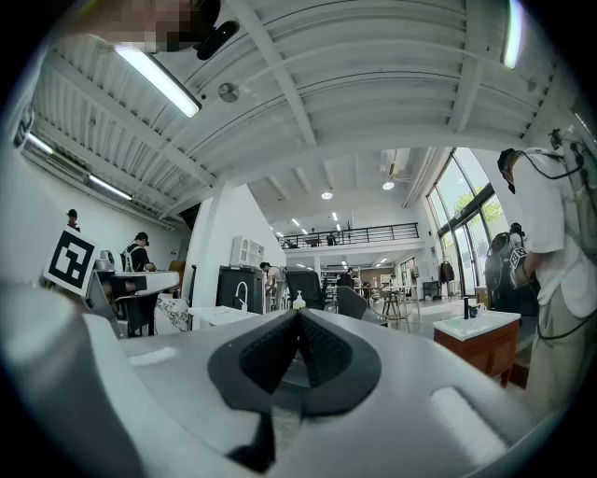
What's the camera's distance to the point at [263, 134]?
1.557 m

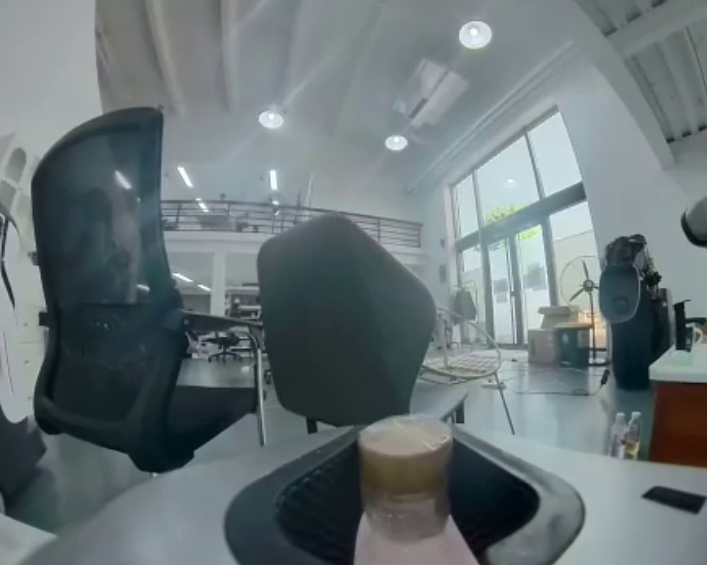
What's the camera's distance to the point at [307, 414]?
0.536 m

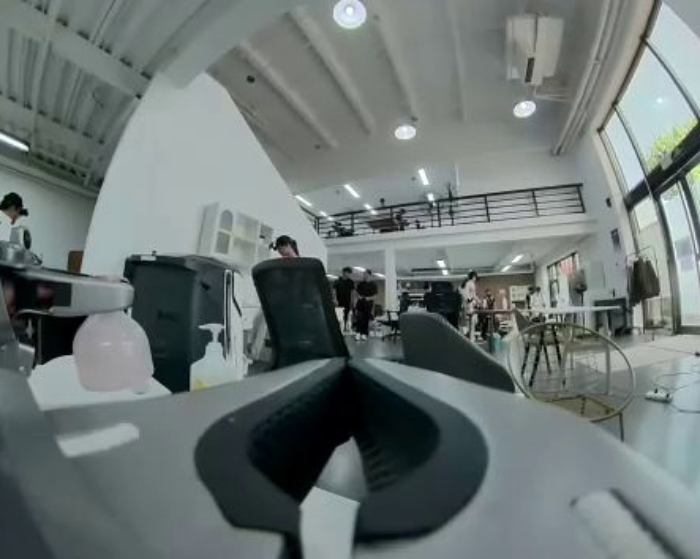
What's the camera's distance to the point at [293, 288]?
0.784 m

